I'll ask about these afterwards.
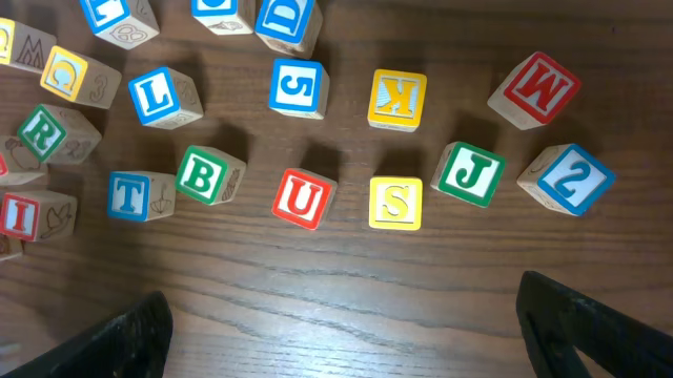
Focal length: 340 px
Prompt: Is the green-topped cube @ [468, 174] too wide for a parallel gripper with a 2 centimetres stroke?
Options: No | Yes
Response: Yes

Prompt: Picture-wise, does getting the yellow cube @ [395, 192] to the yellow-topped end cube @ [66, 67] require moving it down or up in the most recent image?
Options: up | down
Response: up

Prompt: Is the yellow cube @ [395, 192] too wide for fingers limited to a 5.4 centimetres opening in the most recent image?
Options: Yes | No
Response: No

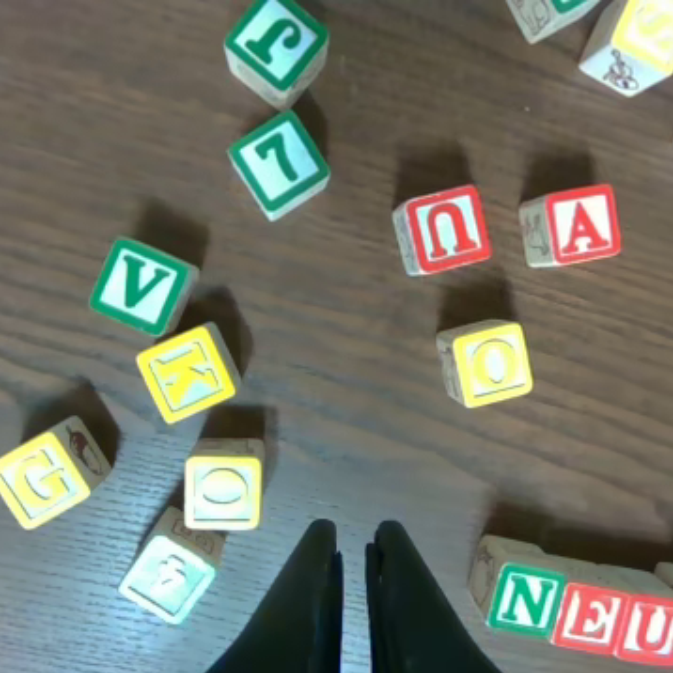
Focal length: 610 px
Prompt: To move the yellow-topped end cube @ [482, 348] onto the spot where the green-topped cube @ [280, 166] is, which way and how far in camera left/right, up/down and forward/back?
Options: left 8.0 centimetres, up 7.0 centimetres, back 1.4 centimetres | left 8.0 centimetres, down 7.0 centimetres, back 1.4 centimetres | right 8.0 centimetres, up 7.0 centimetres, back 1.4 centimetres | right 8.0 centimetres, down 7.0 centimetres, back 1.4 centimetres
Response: left 8.0 centimetres, up 7.0 centimetres, back 1.4 centimetres

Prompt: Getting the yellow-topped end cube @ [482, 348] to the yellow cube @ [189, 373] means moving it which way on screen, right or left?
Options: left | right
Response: left

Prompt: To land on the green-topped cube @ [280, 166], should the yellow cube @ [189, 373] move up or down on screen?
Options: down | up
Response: up

